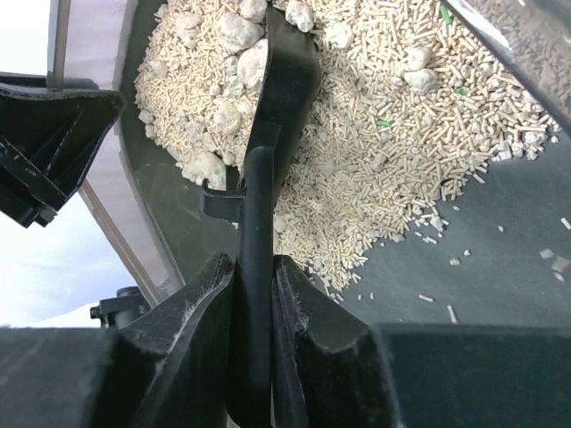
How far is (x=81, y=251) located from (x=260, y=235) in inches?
24.84

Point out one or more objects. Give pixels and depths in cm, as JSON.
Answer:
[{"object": "black slotted scoop", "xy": [259, 187], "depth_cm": 15.4}]

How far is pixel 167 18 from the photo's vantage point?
24.5 centimetres

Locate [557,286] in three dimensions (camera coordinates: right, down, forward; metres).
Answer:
(0.121, 0.032, 0.180)

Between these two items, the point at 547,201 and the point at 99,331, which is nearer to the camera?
the point at 99,331

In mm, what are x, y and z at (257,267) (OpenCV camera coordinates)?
(-9, 17, 121)

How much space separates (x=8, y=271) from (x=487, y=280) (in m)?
0.693

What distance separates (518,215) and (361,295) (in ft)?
0.400

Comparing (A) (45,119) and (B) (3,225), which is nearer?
(A) (45,119)

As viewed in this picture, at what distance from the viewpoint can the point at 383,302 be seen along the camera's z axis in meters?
0.266

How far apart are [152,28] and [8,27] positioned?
0.402 meters

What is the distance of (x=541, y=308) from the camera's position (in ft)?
0.610

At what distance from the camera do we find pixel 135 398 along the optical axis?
0.123 ft

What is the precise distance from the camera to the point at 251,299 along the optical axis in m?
0.112

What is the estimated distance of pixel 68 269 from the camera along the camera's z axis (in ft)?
2.147

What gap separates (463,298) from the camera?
0.219 m

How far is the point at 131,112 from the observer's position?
0.918ft

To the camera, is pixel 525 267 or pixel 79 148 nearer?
pixel 525 267
